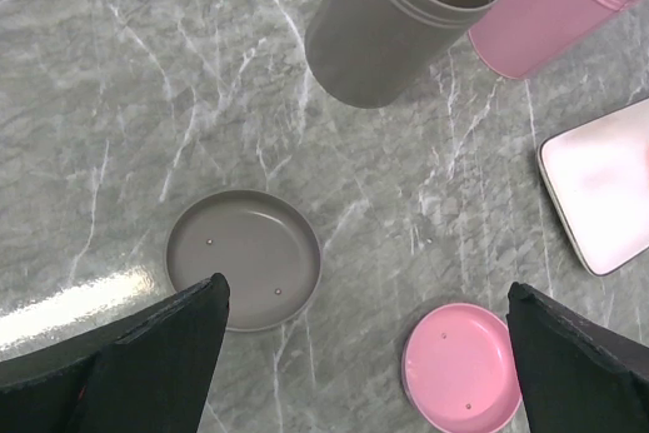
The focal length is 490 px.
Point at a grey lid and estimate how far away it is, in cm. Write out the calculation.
Position in the image: (244, 235)
Edges: (185, 212), (306, 302)
Apparent size = sqrt((306 - 185)^2 + (302 - 212)^2) = 151 px
True size ≈ 11.3 cm
Distance = focal length * true size / apparent size = 490 * 11.3 / 151 = 36.7 cm
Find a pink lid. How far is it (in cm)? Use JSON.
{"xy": [458, 367], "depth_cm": 43.5}
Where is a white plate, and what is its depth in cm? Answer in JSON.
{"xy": [597, 164], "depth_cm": 55.4}
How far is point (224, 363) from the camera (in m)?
0.365
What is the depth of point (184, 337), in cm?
12.0
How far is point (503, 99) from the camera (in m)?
0.528
